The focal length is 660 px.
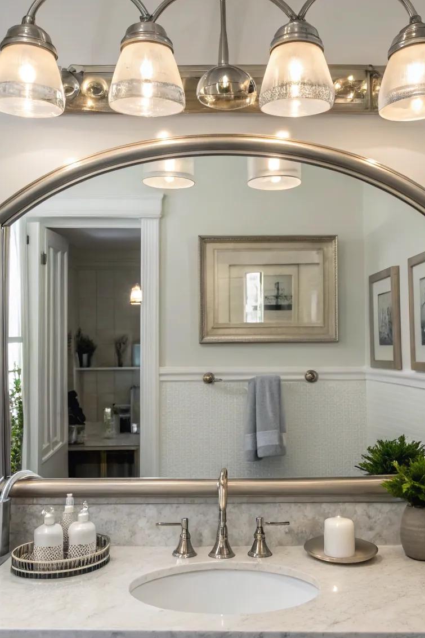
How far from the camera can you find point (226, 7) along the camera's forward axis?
176 cm

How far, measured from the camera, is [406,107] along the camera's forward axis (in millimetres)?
1549

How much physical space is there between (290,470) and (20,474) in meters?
0.71

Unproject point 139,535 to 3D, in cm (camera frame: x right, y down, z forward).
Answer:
(-19, 57, 175)

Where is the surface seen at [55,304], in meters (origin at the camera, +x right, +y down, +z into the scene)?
(-0.42, -0.04, 1.77)

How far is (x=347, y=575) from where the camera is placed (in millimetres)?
1518

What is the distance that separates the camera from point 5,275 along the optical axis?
1.78m

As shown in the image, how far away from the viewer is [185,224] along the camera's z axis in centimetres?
176

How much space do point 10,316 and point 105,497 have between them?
0.54 metres

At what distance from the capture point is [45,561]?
4.99 feet

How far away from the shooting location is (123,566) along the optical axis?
1590 millimetres

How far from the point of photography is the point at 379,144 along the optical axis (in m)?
1.78

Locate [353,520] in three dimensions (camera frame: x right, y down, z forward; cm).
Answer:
(37, 53, 175)

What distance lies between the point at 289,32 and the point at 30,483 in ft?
4.22

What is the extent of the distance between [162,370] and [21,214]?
566mm

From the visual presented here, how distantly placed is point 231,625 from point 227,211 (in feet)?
3.26

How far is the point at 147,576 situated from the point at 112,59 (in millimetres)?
1332

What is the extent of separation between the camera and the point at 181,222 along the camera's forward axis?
1758 millimetres
